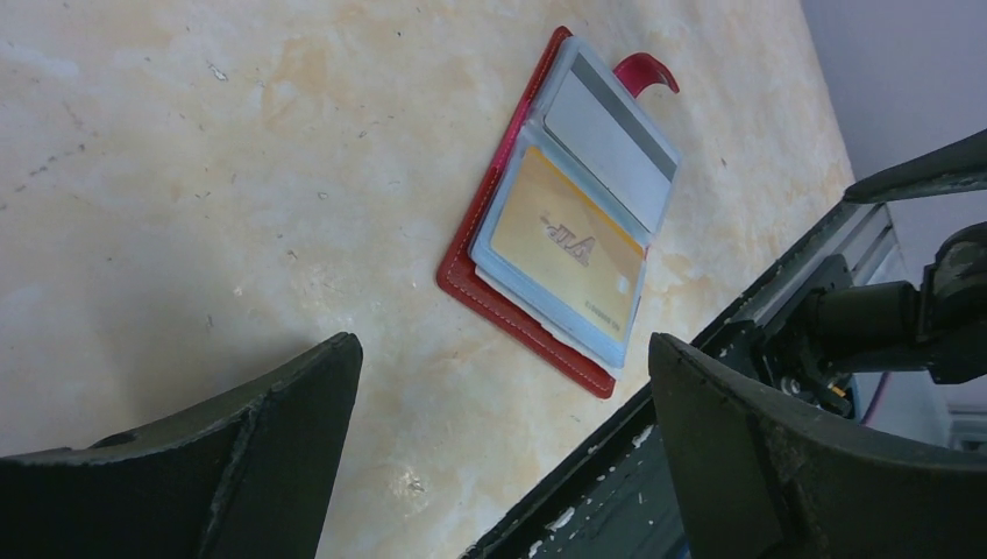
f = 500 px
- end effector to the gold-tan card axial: 7.3 centimetres.
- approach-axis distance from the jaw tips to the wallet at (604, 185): 10.9 centimetres.
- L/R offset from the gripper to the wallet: Right: 4.9 centimetres.
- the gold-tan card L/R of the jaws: Right.
